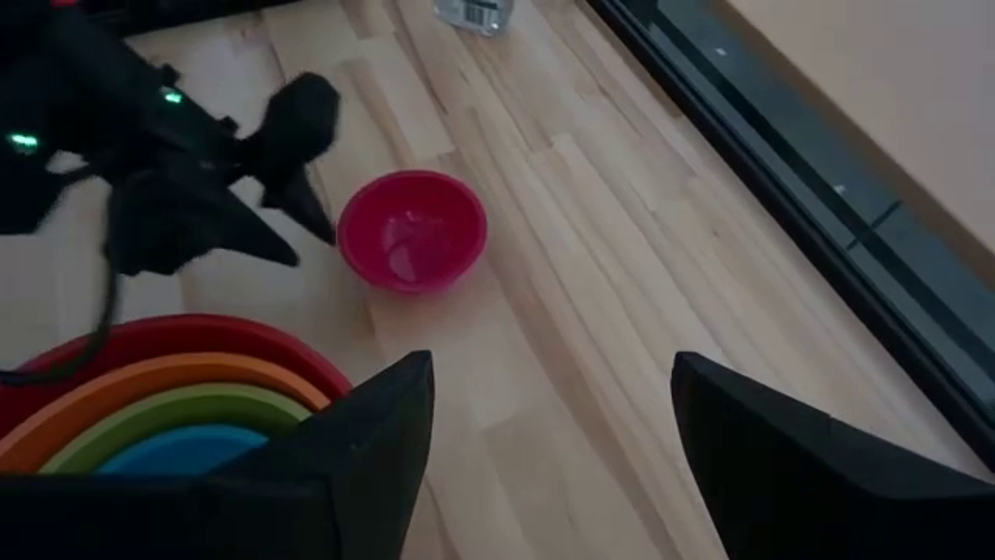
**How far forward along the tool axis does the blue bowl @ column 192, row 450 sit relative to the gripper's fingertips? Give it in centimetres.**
14.2 cm

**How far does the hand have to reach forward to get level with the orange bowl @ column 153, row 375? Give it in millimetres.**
157 mm

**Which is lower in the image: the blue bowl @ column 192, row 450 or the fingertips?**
the blue bowl @ column 192, row 450

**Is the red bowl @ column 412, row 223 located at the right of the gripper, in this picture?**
no

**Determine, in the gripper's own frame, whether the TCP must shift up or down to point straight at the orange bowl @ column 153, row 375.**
down

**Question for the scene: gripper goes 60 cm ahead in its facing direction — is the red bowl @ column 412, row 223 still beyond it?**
no

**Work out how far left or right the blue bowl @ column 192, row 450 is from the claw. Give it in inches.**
left: 7.5 in

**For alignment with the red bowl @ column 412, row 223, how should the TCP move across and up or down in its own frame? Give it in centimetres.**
left: 8.8 cm and down: 5.2 cm

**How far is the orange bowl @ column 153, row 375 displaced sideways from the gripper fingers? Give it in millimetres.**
left: 212 mm

